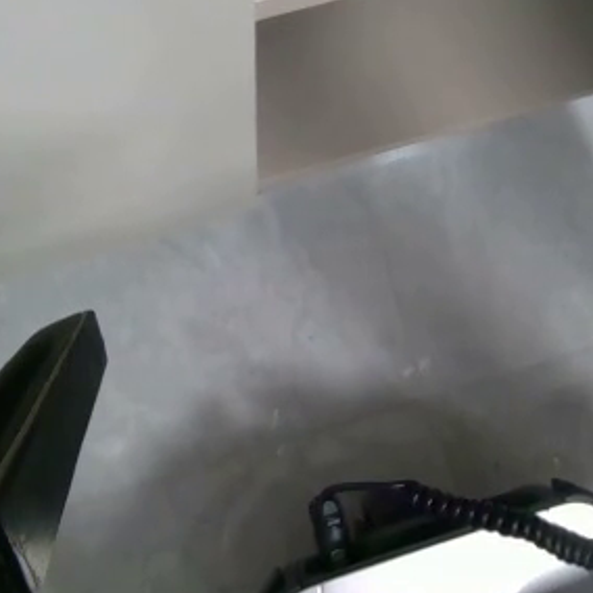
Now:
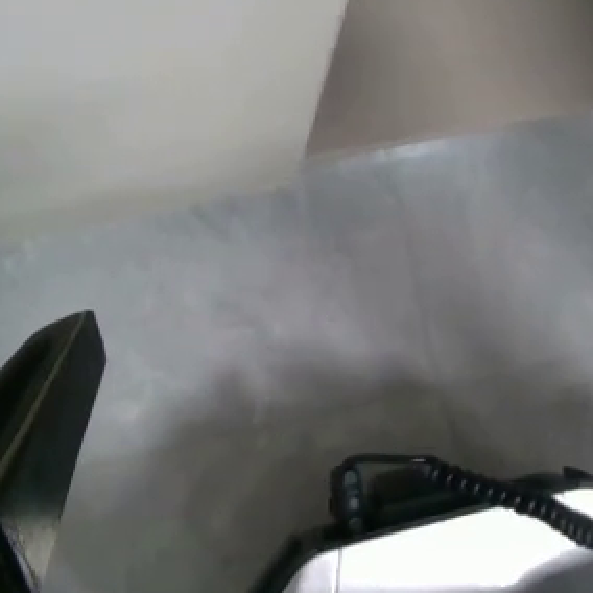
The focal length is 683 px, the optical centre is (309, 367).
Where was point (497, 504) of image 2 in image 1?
[480, 527]
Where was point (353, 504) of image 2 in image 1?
[335, 534]
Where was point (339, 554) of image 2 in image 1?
[321, 588]
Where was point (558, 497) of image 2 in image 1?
[544, 515]
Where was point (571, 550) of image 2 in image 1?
[560, 568]
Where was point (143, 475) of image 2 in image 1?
[132, 509]
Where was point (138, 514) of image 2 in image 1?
[131, 549]
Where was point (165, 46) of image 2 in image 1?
[80, 96]
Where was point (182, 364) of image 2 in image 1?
[163, 395]
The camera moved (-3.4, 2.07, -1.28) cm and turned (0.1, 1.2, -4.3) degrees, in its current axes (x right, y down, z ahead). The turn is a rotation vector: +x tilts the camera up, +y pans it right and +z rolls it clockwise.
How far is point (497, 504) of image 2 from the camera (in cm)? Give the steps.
In image 1: (480, 527)
Lens distortion: small
With the camera's turn undone = (480, 527) rotated by (-0.1, -1.2, 4.3) degrees = (453, 539)
Shift in x = 453 - 497 = -44 px
Pixels from centre = 453 - 309 = 144 px
Depth = (focal length * move right - pixels from centre * move ahead) / shift = (683 * (-3.4) - 144 * (-1.28)) / (-44) = (-2322.2 - (-184.32)) / (-44) = -2137.88 / (-44) = 48.6 cm
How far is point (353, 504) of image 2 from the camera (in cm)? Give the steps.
In image 1: (335, 534)
Lens distortion: small
With the camera's turn undone = (335, 534) rotated by (-0.1, -1.2, 4.3) degrees = (308, 536)
Shift in x = 308 - 353 = -45 px
Pixels from centre = 308 - 309 = -1 px
Depth = (focal length * move right - pixels from centre * move ahead) / shift = (683 * (-3.4) - (-1) * (-1.28)) / (-45) = (-2322.2 - 1.28) / (-45) = -2323.48 / (-45) = 51.6 cm
